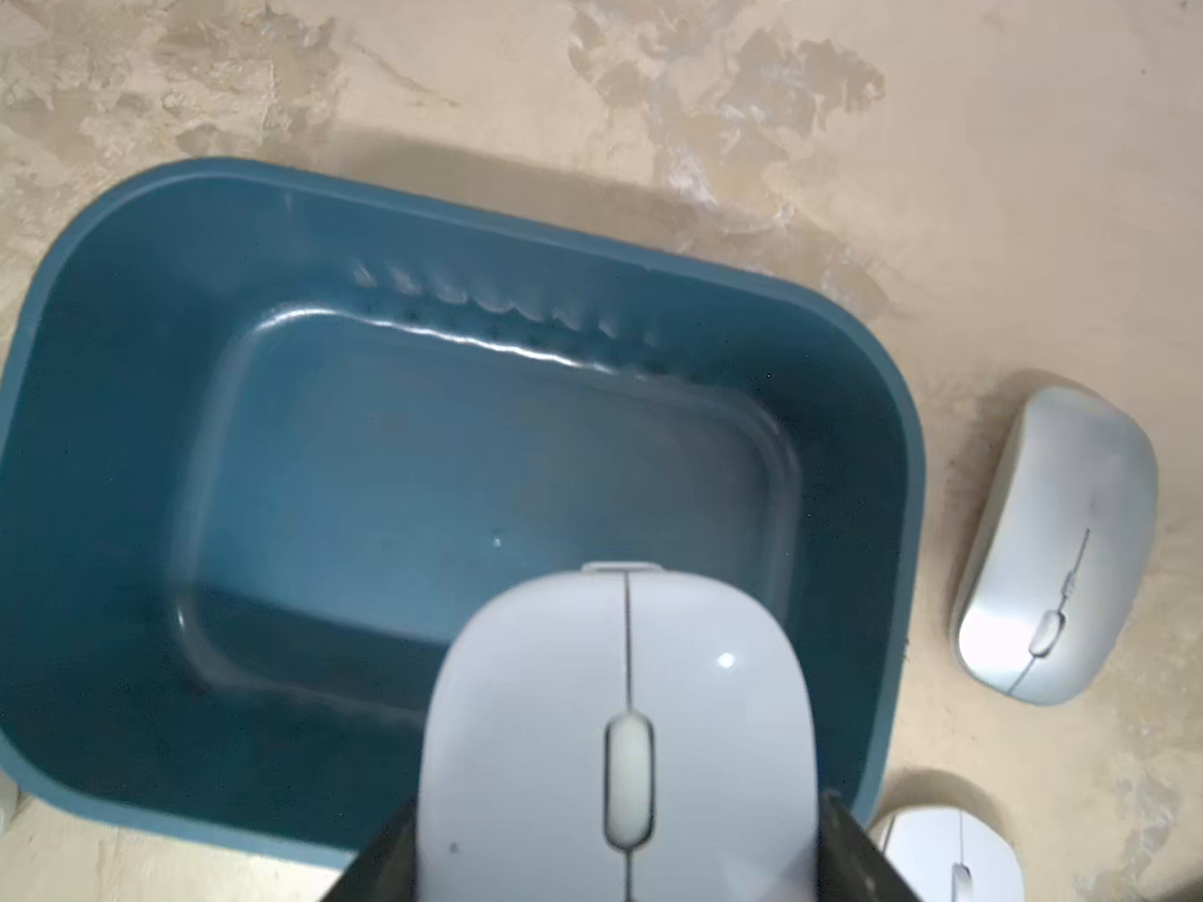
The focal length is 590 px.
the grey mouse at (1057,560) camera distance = 8.3 inches
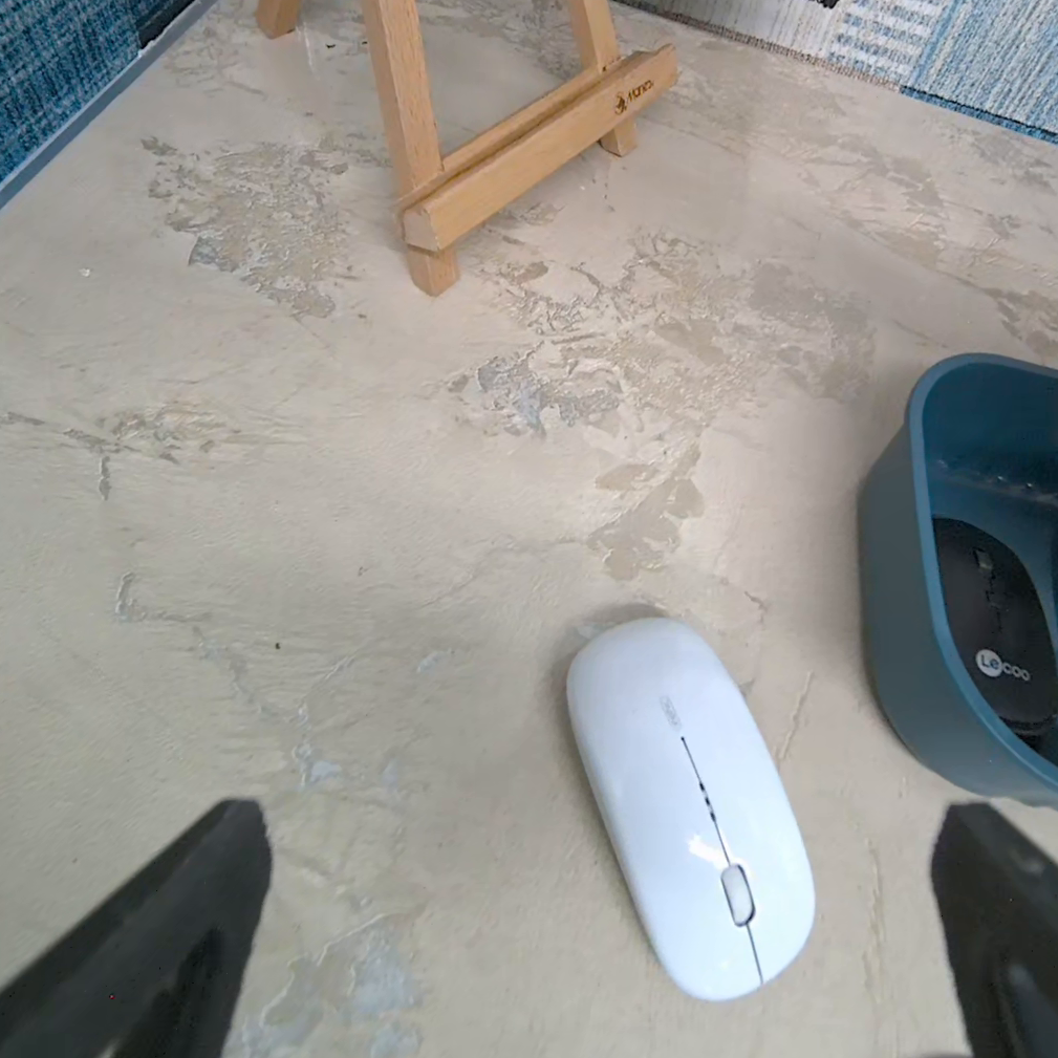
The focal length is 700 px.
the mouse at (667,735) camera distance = 8.9 inches
